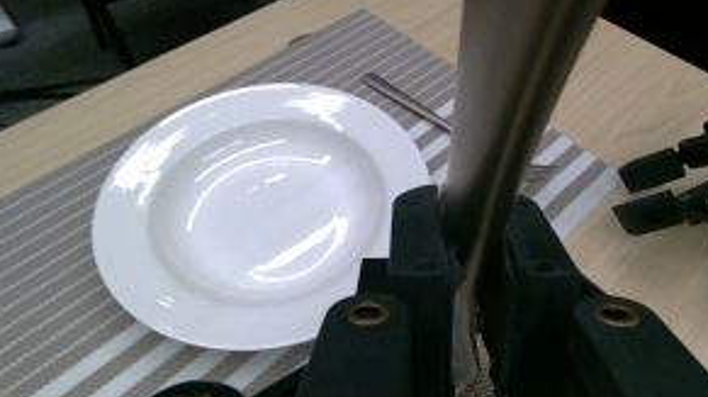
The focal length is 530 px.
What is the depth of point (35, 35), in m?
1.424
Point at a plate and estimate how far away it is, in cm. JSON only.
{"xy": [254, 208], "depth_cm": 36.6}
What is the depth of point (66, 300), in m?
0.326
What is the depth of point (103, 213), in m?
0.324
